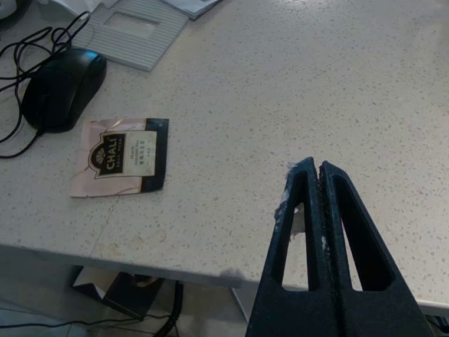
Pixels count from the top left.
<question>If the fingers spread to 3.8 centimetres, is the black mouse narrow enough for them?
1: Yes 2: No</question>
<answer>2</answer>
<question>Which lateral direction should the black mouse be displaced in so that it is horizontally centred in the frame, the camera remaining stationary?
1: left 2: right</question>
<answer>2</answer>
